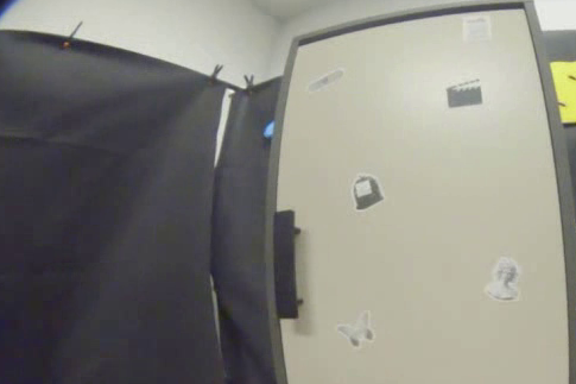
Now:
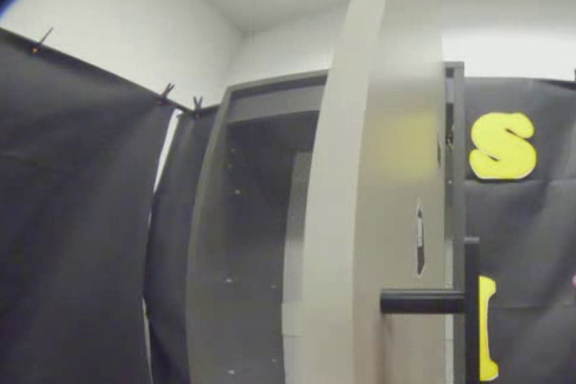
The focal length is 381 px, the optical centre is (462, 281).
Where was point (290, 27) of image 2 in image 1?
[331, 8]
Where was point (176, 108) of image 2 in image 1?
[227, 88]
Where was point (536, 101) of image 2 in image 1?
out of view
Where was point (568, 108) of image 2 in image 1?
out of view
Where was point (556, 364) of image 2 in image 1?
out of view
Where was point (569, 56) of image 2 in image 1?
out of view
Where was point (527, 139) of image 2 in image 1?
out of view
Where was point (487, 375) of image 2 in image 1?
out of view
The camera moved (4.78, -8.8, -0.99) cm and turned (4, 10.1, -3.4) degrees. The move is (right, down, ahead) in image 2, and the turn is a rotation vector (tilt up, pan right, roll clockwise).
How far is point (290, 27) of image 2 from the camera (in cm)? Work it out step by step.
In image 1: (331, 8)
Lens distortion: too large to triangulate
Estimated depth ~ 144.4 cm
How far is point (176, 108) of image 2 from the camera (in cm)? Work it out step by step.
In image 1: (227, 88)
Lens distortion: too large to triangulate
Estimated depth ~ 107.0 cm
